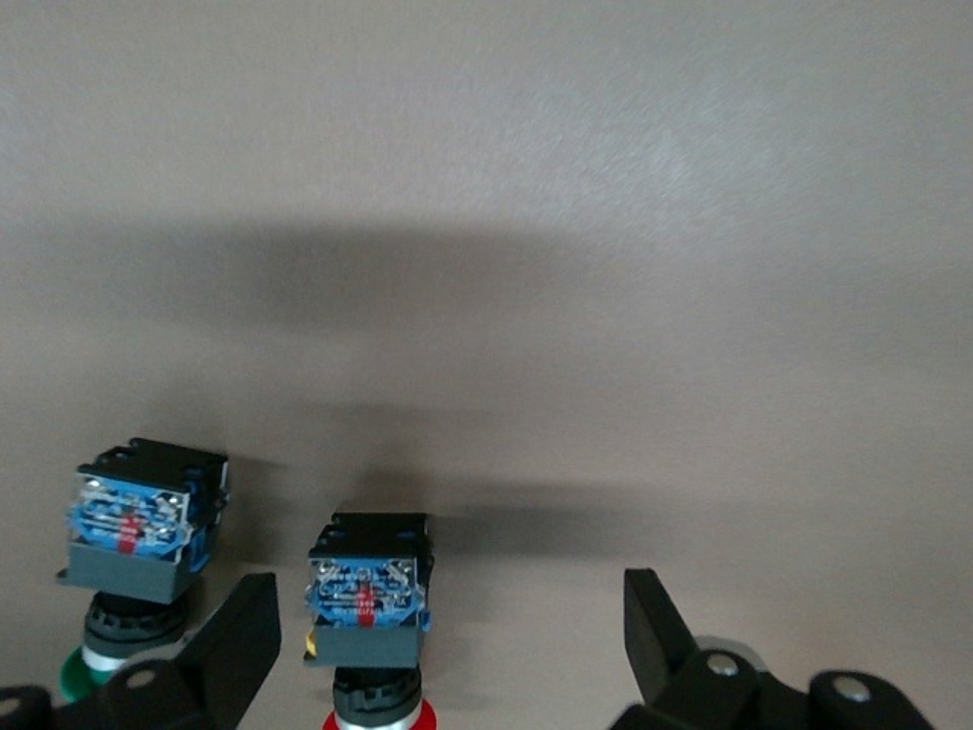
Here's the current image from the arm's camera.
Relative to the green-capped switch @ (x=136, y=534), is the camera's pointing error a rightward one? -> yes
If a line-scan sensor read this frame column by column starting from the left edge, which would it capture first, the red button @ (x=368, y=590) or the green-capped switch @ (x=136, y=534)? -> the green-capped switch
